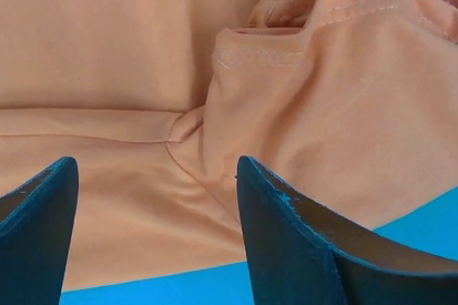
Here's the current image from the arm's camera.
Q: lateral offset of the sleeve at (355, 114) from the end effector's fingertips. (Unit: millimeters)
Answer:
Right 95 mm
Are the gripper fingertips closer than 300 mm to the orange t-shirt at (36, 3)? (yes/no)
Answer:
Yes
would 32 mm of forward travel leave the gripper short of the sleeve at (355, 114)
(yes/no)
Answer:
Yes
